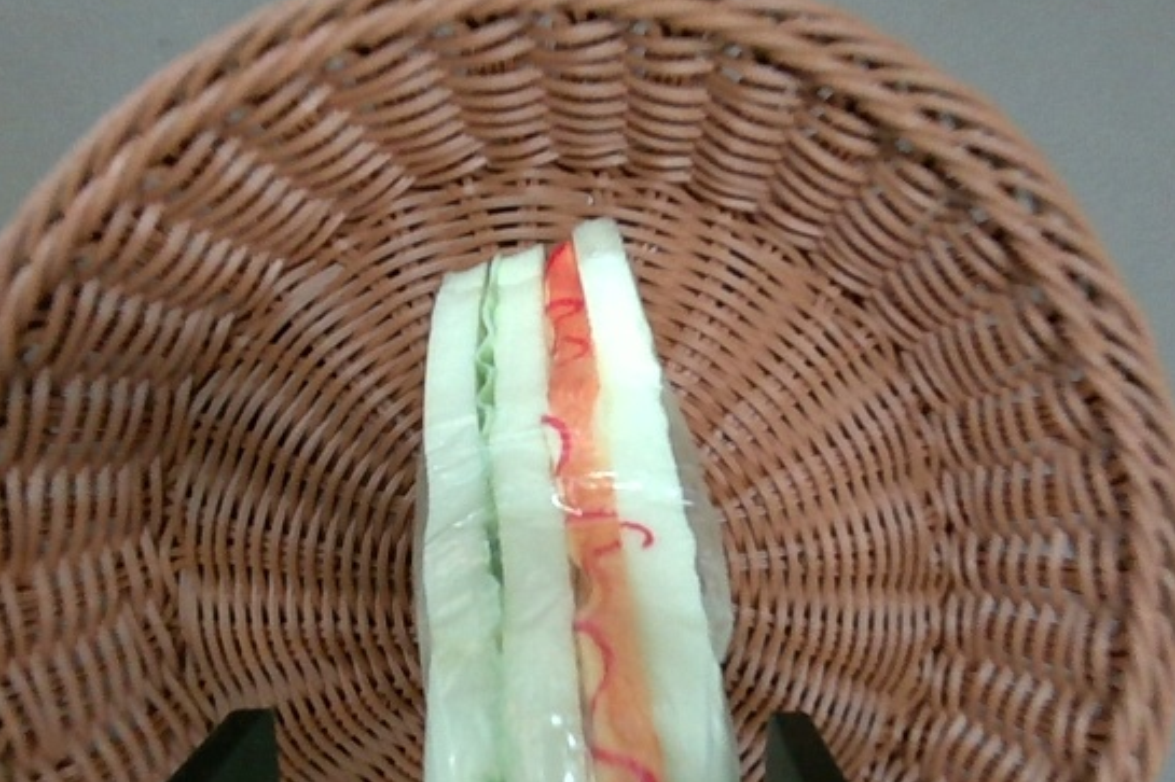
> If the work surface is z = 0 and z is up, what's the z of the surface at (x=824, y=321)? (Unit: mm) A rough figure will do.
roughly 18 millimetres
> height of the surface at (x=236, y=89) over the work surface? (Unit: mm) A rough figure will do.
roughly 56 millimetres
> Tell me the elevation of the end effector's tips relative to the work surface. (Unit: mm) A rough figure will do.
roughly 84 millimetres
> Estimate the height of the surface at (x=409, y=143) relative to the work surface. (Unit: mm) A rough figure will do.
roughly 28 millimetres
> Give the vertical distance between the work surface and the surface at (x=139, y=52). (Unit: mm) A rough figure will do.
roughly 0 millimetres
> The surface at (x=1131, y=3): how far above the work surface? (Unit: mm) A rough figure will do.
roughly 0 millimetres
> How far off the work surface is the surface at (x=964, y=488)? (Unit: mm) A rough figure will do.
roughly 20 millimetres
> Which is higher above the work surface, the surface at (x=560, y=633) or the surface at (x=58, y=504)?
the surface at (x=560, y=633)
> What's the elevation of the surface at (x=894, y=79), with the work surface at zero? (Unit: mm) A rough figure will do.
roughly 58 millimetres
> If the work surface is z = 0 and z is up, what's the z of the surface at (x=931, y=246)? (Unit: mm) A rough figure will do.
roughly 42 millimetres
